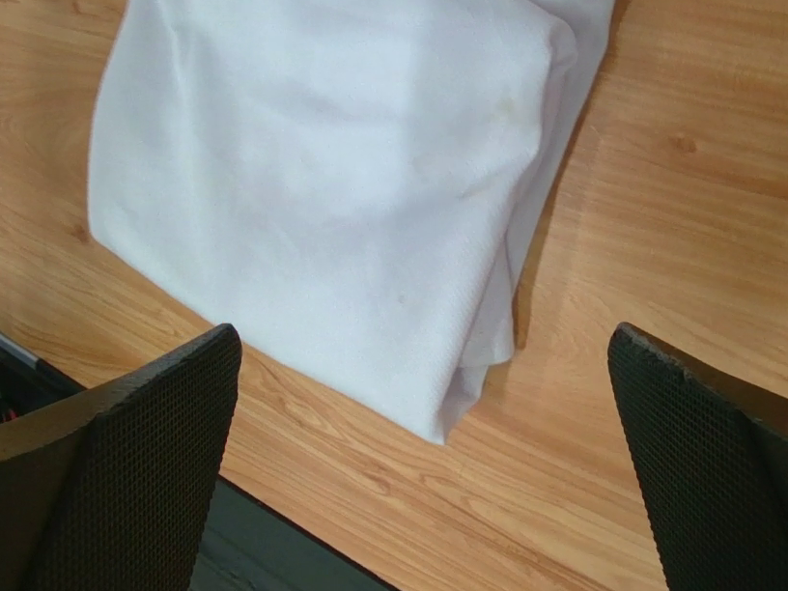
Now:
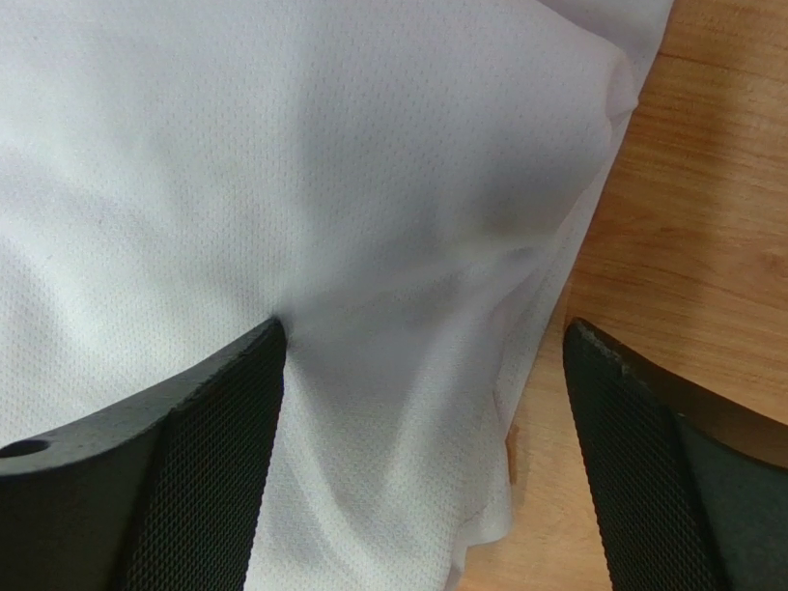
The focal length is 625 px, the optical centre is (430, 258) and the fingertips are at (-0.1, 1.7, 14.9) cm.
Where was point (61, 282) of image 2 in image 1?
[291, 147]
